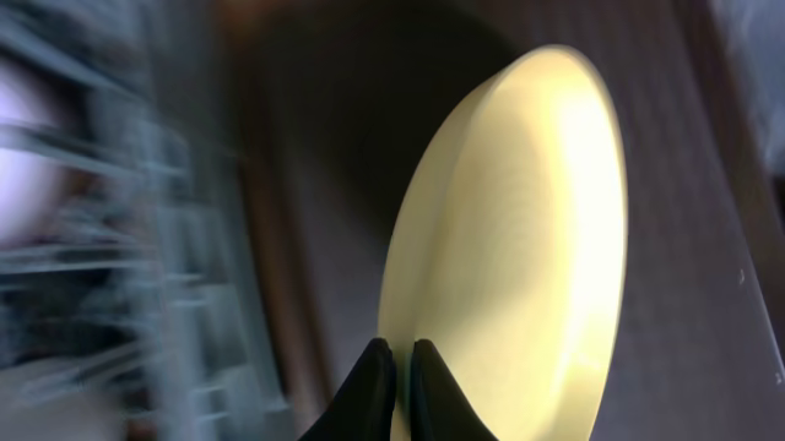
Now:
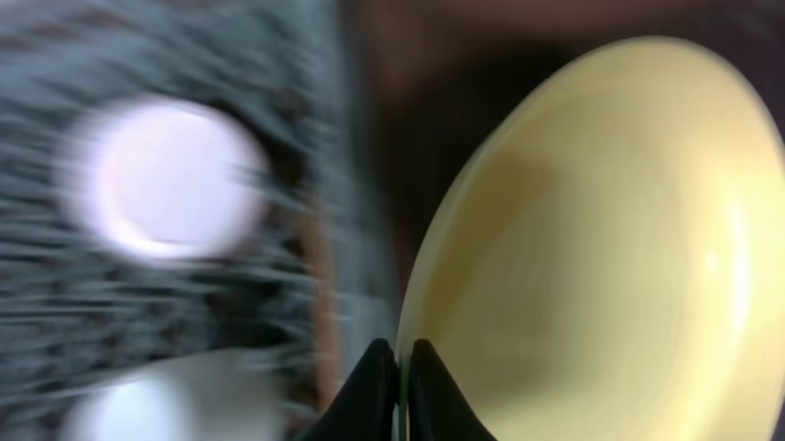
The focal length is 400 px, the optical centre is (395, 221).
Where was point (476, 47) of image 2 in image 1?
out of view
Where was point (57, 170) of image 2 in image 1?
out of view
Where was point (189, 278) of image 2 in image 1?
out of view
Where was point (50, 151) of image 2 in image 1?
out of view
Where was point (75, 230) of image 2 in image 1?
out of view
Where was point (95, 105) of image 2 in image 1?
out of view
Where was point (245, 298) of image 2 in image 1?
[58, 288]
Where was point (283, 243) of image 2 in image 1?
[104, 214]
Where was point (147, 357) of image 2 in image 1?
out of view
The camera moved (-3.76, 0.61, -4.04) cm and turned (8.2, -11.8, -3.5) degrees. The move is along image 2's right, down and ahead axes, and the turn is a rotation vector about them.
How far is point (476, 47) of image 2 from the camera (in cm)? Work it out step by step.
In image 1: out of view, so can't triangulate
Depth ≈ 32.0 cm
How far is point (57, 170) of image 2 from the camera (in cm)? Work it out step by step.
In image 1: out of view, so can't triangulate
Depth ≈ 35.3 cm
